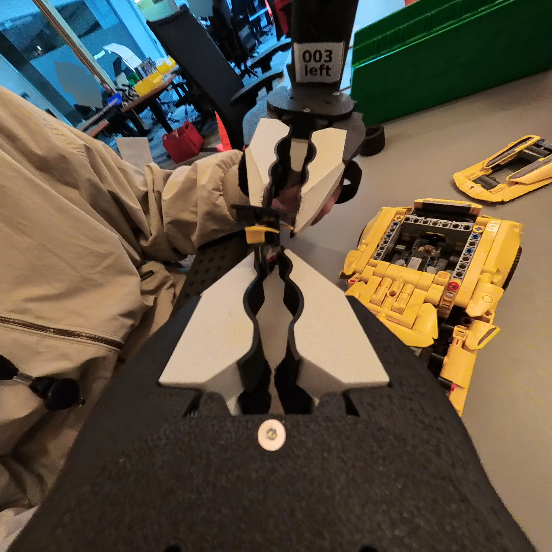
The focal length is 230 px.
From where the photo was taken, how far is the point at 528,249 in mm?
218

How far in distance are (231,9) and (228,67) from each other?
3.09 meters

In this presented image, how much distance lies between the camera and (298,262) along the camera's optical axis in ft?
0.39

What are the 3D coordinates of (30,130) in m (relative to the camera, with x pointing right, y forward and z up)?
(-0.307, 0.289, 0.181)

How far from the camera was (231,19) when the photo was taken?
10.016 ft

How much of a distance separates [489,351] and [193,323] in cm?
23.2

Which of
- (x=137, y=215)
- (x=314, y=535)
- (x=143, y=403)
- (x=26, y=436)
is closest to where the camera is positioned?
(x=314, y=535)

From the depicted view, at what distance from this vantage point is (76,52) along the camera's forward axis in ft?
13.03

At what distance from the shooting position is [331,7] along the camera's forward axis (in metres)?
0.15

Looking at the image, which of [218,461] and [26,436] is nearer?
[218,461]

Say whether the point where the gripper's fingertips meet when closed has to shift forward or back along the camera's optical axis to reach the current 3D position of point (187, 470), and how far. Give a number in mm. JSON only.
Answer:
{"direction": "back", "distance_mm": 108}

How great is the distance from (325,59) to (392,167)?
0.730ft

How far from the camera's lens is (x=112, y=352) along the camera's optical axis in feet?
0.96

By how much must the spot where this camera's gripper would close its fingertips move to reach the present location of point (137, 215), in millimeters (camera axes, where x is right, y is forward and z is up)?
(-226, 227, 83)

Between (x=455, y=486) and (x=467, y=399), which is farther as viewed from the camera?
(x=467, y=399)

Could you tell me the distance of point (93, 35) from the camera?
4231mm

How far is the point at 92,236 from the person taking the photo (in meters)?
0.31

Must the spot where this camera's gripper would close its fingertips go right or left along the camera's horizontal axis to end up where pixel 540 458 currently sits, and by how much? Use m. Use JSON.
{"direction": "right", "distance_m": 0.170}

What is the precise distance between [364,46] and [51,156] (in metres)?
0.61

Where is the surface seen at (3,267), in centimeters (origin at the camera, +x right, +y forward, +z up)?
(-29.5, 25.1, 0.9)

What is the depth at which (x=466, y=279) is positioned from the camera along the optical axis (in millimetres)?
177

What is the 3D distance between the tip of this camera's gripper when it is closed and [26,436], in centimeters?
35.8

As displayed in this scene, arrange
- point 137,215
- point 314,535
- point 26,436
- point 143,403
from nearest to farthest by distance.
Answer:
point 314,535, point 143,403, point 26,436, point 137,215

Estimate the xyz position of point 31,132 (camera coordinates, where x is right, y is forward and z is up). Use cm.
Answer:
(-30.6, 29.0, 17.9)

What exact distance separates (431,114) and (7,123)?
1.959 feet

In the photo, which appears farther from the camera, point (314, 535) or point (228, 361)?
point (228, 361)

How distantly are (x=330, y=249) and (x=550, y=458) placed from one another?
246 millimetres
